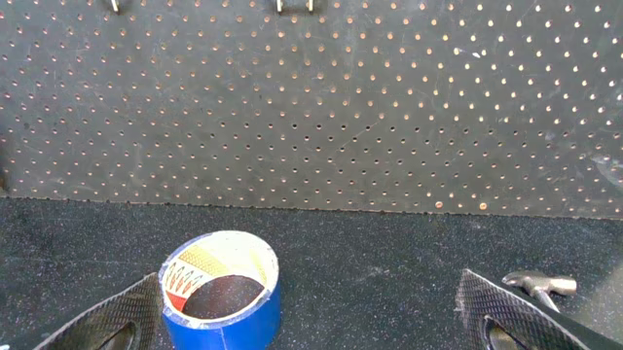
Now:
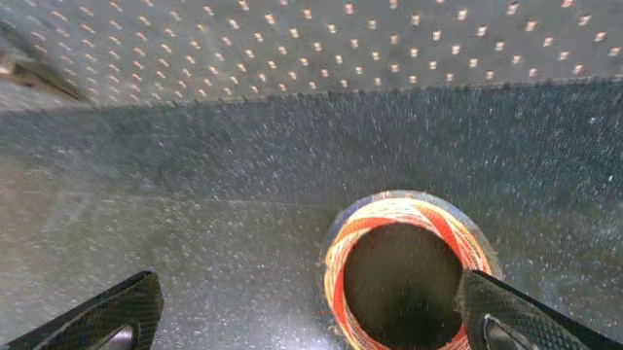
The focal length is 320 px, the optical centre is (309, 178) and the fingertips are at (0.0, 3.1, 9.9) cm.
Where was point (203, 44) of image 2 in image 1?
[132, 155]
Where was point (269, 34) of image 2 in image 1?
[177, 155]
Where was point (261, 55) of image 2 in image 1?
[169, 169]
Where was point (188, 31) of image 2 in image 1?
[124, 144]
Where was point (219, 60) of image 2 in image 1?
[138, 170]
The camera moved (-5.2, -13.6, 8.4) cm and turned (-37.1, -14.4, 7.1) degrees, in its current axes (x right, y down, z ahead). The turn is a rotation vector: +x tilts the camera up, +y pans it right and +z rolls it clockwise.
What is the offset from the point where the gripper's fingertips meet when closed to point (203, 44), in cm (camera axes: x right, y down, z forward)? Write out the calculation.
Match in image 1: (132, 155)
Lens distortion: small
Without the rotation = (132, 155) rotated by (37.1, 14.4, -7.1) degrees = (180, -58)
Disparity in y = -58 − 44 = -102 px
Pixels from centre = -58 − 178 = -236 px
Depth = (focal length × move down − pixels from centre × move ahead) / disparity = (320 × (-13.6) − (-236) × 8.4) / (-102) = (-4352 − (-1982.4)) / (-102) = -2369.6 / (-102) = 23.2 cm
Right of the camera = (x − centre x) × depth / focal length = (203 − 309) × 23.2 / 320 = -7.7 cm
Down from the camera = (y − centre y) × depth / focal length = (44 − 178) × 23.2 / 320 = -9.7 cm
Offset = (right, down, depth) − fingertips = (-7.7, -9.7, 23.2) − (0.0, 3.1, 9.9) = (-7.7, -12.8, 13.3) cm
Between the fingers? no
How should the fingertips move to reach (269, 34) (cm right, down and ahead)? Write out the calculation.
Match in image 1: (177, 155)
Lens distortion: small
Without the rotation = (177, 155) rotated by (37.1, 14.4, -7.1) degrees = (226, -71)
Disparity in y = -71 − 34 = -105 px
Pixels from centre = -71 − 178 = -249 px
Depth = (focal length × move down − pixels from centre × move ahead) / disparity = (320 × (-13.6) − (-249) × 8.4) / (-105) = (-4352 − (-2091.6)) / (-105) = -2260.4 / (-105) = 21.5 cm
Right of the camera = (x − centre x) × depth / focal length = (269 − 309) × 21.5 / 320 = -2.7 cm
Down from the camera = (y − centre y) × depth / focal length = (34 − 178) × 21.5 / 320 = -9.7 cm
Offset = (right, down, depth) − fingertips = (-2.7, -9.7, 21.5) − (0.0, 3.1, 9.9) = (-2.7, -12.8, 11.6) cm
Between the fingers? no
